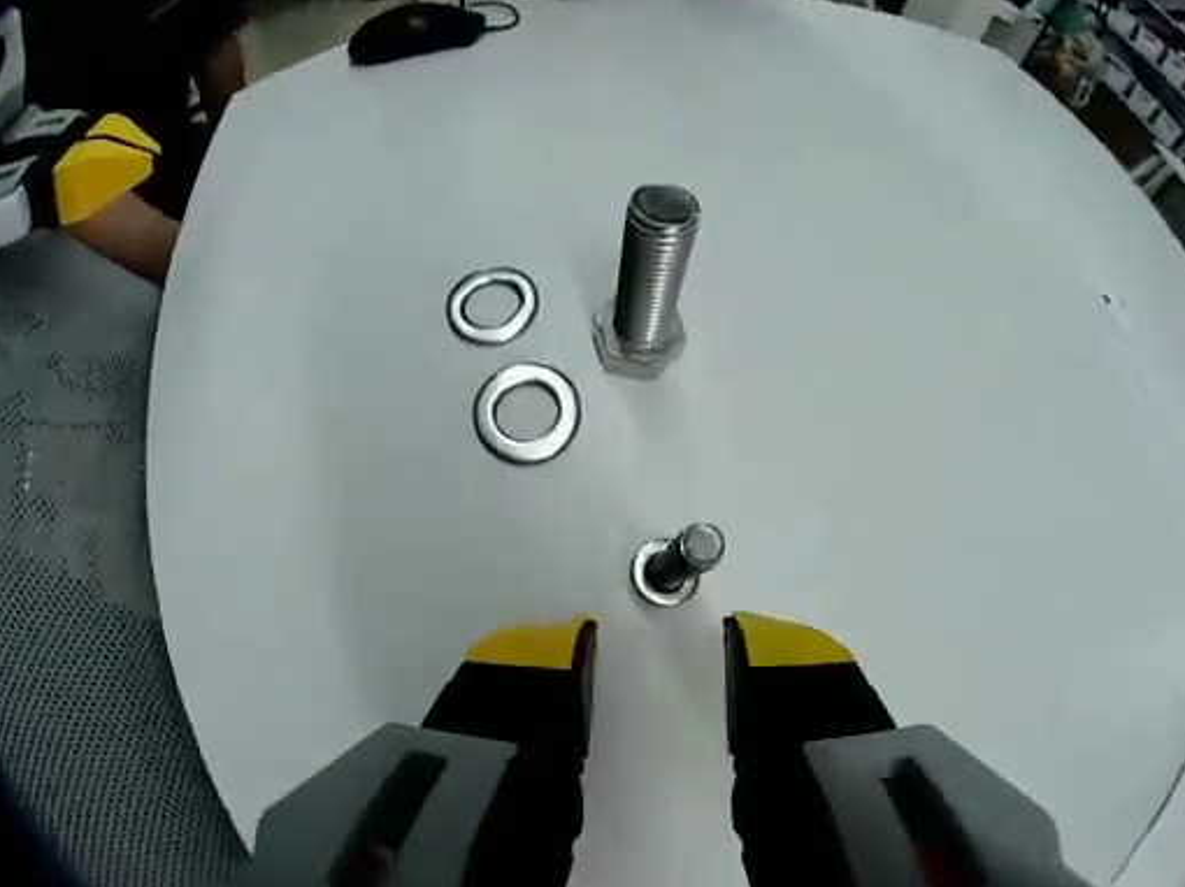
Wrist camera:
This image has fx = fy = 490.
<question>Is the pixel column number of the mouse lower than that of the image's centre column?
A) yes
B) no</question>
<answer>A</answer>
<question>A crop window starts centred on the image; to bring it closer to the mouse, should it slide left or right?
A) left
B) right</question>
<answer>A</answer>
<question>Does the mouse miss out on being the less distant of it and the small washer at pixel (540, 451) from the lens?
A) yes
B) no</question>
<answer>A</answer>
